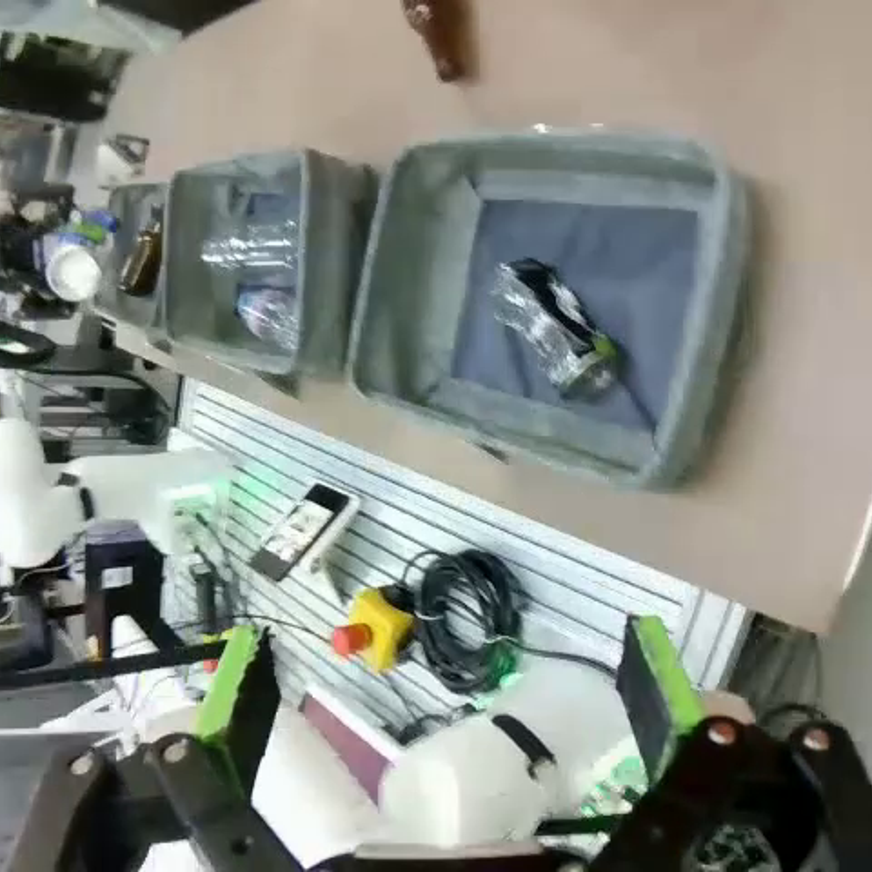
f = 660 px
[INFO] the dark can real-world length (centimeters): 12
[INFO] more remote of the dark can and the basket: basket
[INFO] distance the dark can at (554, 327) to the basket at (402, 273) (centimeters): 16
